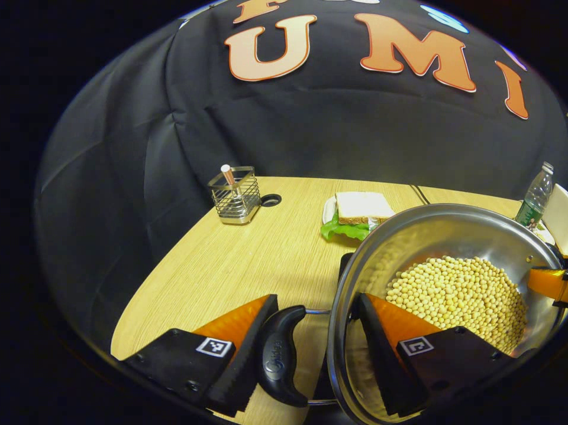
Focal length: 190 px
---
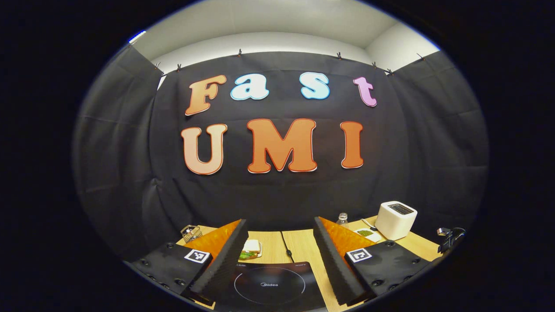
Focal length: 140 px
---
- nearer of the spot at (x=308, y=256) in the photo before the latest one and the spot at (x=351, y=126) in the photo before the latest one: the spot at (x=308, y=256) in the photo before the latest one
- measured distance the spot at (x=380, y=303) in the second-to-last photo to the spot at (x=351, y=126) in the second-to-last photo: 48.7 centimeters
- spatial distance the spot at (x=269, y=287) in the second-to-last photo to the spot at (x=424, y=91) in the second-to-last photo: 62.6 centimeters
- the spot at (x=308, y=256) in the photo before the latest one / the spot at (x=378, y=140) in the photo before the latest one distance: 39.4 centimeters
